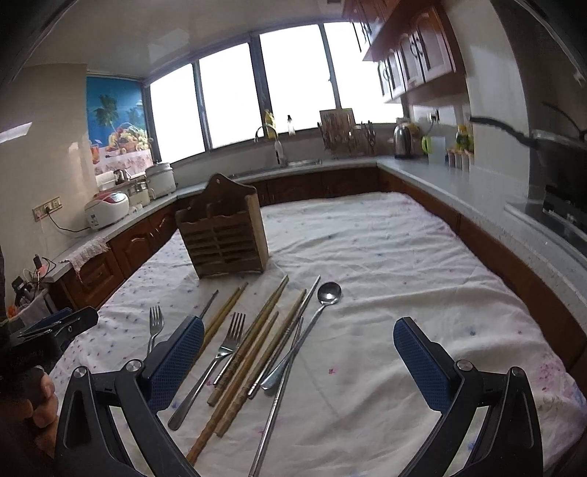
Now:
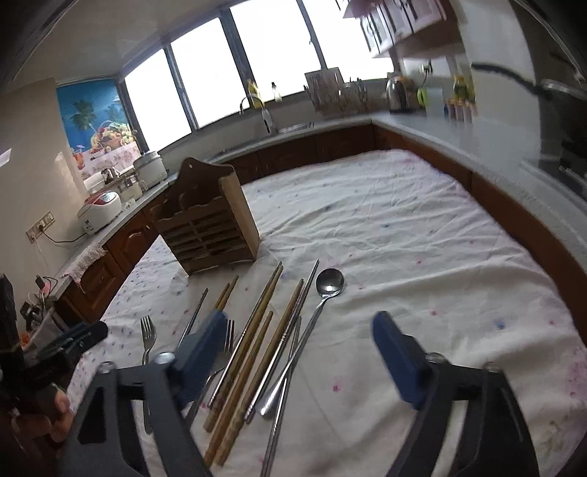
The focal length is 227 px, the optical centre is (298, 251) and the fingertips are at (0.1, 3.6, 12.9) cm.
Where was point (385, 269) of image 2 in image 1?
[375, 287]
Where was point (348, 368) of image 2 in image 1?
[342, 356]
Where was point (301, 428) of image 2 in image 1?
[299, 403]
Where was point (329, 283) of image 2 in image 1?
[329, 292]
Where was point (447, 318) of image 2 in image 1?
[425, 324]
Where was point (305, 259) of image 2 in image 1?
[308, 275]
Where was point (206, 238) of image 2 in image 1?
[223, 246]
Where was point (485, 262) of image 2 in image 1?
[462, 285]
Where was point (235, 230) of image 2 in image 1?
[251, 243]
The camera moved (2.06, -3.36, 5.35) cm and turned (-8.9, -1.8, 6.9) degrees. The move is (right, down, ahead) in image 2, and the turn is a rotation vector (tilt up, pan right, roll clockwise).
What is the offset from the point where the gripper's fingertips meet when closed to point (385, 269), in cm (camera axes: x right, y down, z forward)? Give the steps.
Match in image 1: (375, 287)
Lens distortion: small
Without the rotation = (375, 287) rotated by (8.9, 1.8, -6.9) degrees = (384, 242)
Disparity in y = 242 - 269 = -27 px
Pixels from centre = 242 - 251 = -9 px
Depth = (focal length * move down - pixels from centre * move ahead) / disparity = (227 * (-3.36) - (-9) * 5.35) / (-27) = (-762.72 - (-48.15)) / (-27) = -714.57 / (-27) = 26.5 cm
Right of the camera: about 10.8 cm
Down from the camera: about 2.3 cm
From the fingertips = (right, down, depth) - fingertips = (10.8, 2.3, 26.5) - (0.1, 3.6, 12.9) = (10.7, -1.3, 13.6) cm
Would the fingertips close on that exact spot? no
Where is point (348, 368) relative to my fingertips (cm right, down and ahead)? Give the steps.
Match in image 1: (342, 356)
Lens distortion: large, but it has little effect on this depth
Without the rotation = (342, 356) rotated by (8.9, 1.8, -6.9) degrees = (357, 310)
Disparity in y = 310 - 368 = -58 px
Pixels from centre = 310 - 251 = 59 px
Depth = (focal length * move down - pixels from centre * move ahead) / disparity = (227 * (-3.36) - 59 * 5.35) / (-58) = (-762.72 - 315.65) / (-58) = -1078.37 / (-58) = 18.6 cm
Right of the camera: about 4.7 cm
Down from the camera: about 10.8 cm
From the fingertips = (right, down, depth) - fingertips = (4.7, 10.8, 18.6) - (0.1, 3.6, 12.9) = (4.6, 7.2, 5.7) cm
Would the fingertips close on that exact spot? no
